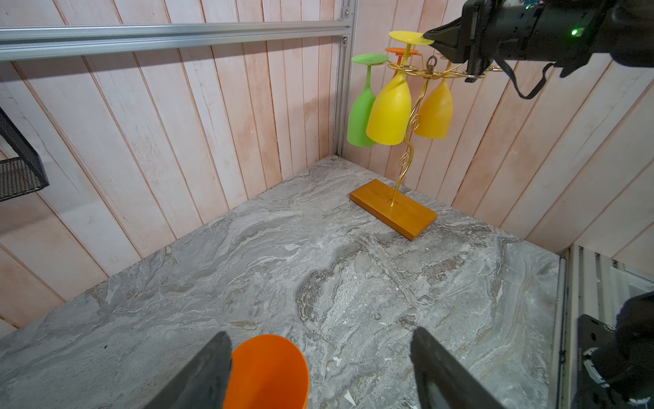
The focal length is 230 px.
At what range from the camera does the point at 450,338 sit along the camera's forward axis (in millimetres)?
401

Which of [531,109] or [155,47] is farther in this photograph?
[531,109]

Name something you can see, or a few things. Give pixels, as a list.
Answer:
- amber glass [435,109]
- hanging green glass [360,113]
- yellow wine glass [389,109]

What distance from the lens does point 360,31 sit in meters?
0.693

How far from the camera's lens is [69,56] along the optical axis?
13.50 inches

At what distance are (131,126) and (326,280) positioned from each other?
1.529 feet

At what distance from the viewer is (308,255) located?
1.718 feet

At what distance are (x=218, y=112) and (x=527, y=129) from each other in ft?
2.412

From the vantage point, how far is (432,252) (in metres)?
0.541

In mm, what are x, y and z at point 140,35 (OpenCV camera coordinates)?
(-282, -257, 358)

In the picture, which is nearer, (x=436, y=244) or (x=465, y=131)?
(x=436, y=244)

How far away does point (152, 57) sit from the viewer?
16.27 inches

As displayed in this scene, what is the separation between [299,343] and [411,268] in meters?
0.279

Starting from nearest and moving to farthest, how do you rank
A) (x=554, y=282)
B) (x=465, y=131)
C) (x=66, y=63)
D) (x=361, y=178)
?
(x=66, y=63) < (x=554, y=282) < (x=465, y=131) < (x=361, y=178)

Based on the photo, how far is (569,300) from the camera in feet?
1.527

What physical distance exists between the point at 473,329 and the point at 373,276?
19.3 cm

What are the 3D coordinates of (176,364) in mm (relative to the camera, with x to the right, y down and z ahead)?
(-228, 226, 362)

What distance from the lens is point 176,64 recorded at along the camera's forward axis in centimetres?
44.4
